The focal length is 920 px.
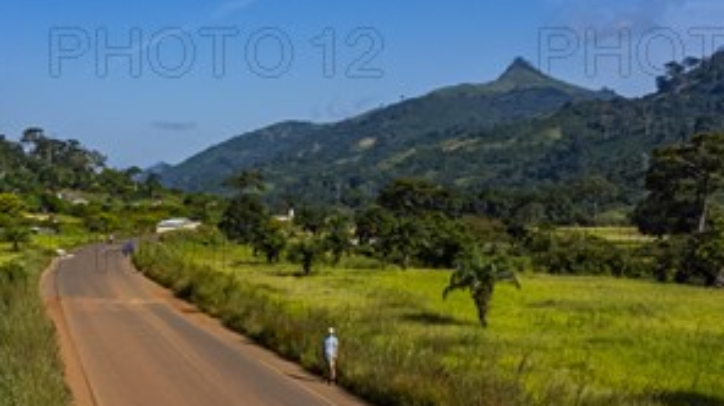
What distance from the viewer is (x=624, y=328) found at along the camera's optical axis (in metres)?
39.8

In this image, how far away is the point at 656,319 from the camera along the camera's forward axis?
43973mm

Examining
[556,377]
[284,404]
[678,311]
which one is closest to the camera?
[284,404]

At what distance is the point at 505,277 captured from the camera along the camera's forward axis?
4132cm

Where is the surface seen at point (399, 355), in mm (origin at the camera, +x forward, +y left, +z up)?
(22845, -924, -3816)

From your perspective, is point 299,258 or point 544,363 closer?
point 544,363

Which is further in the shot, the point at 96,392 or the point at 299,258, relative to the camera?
the point at 299,258

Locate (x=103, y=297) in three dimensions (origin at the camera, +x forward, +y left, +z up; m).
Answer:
(48.37, 13.91, -5.09)

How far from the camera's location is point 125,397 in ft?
73.1

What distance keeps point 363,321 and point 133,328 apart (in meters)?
9.32

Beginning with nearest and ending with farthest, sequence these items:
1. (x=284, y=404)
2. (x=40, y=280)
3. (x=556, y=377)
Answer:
(x=284, y=404)
(x=556, y=377)
(x=40, y=280)

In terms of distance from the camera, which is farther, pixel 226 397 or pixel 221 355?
pixel 221 355

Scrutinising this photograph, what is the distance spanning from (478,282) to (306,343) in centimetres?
1443

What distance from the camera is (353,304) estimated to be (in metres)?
48.6

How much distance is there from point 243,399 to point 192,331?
13842 millimetres

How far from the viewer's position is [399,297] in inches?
2074

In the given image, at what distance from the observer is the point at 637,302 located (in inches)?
2058

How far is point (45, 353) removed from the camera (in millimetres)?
22228

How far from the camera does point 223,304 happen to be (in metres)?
39.9

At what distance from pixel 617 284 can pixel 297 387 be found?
48907 millimetres

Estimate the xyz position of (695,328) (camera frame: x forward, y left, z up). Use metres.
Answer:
(40.41, -14.22, -5.44)

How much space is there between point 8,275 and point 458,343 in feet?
71.9

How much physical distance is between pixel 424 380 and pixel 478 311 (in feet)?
81.2
